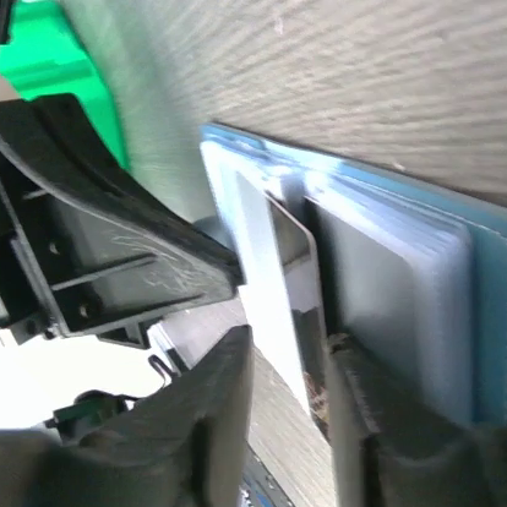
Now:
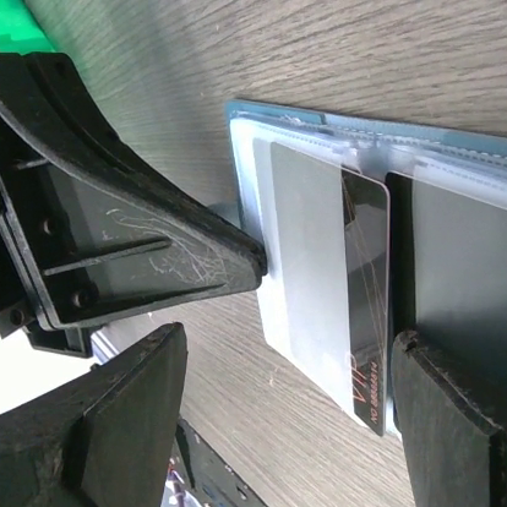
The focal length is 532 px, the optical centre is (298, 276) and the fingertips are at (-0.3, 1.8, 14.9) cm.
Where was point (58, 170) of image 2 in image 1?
[57, 199]
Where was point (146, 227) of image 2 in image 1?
[135, 244]
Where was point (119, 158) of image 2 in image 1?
[114, 183]
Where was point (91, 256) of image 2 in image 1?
[90, 272]
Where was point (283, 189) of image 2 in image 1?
[240, 208]
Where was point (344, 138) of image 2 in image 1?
[276, 164]
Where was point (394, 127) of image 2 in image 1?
[309, 156]
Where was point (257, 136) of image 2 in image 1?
[220, 159]
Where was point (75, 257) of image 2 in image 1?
[78, 273]
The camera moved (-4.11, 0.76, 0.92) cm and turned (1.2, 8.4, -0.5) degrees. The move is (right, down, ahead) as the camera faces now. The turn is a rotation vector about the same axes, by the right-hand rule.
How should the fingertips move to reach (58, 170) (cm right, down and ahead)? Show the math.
Same point in image 1: (57, 199)
Lens distortion: small
With the camera's turn undone = (57, 199) rotated by (-1.2, -8.4, 0.5) degrees = (-43, 202)
Disparity in x = -43 - 58 = -101 px
Pixels from centre = -43 - 298 = -341 px
Depth = (focal length × move right - pixels from centre × move ahead) / disparity = (532 × (-4.11) - (-341) × 0.92) / (-101) = (-2186.52 - (-313.72)) / (-101) = -1872.8 / (-101) = 18.5 cm
Right of the camera = (x - centre x) × depth / focal length = (58 - 298) × 18.5 / 532 = -8.3 cm
Down from the camera = (y - centre y) × depth / focal length = (170 - 276) × 18.5 / 532 = -3.7 cm
Offset = (right, down, depth) - fingertips = (-8.3, -3.7, 18.5) - (-0.3, 1.8, 14.9) = (-8.0, -5.5, 3.6) cm
Is that point where the fingertips would close? no
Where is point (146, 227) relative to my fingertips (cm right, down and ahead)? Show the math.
Same point in image 1: (135, 244)
Lens distortion: small
With the camera's turn undone = (135, 244) rotated by (-1.2, -8.4, 0.5) degrees = (45, 252)
Disparity in x = 45 - 146 = -101 px
Pixels from centre = 45 - 298 = -253 px
Depth = (focal length × move right - pixels from centre × move ahead) / disparity = (532 × (-4.11) - (-253) × 0.92) / (-101) = (-2186.52 - (-232.76)) / (-101) = -1953.76 / (-101) = 19.3 cm
Right of the camera = (x - centre x) × depth / focal length = (146 - 298) × 19.3 / 532 = -5.5 cm
Down from the camera = (y - centre y) × depth / focal length = (227 - 276) × 19.3 / 532 = -1.8 cm
Offset = (right, down, depth) - fingertips = (-5.5, -1.8, 19.3) - (-0.3, 1.8, 14.9) = (-5.2, -3.6, 4.4) cm
Is that point where the fingertips would close? no
